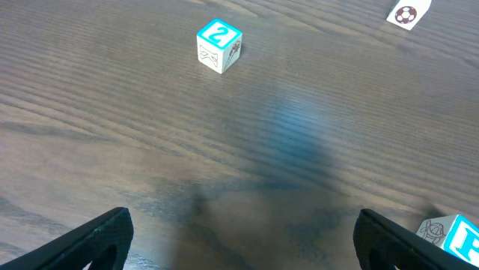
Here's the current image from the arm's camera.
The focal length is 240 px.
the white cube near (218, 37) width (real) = 4 cm
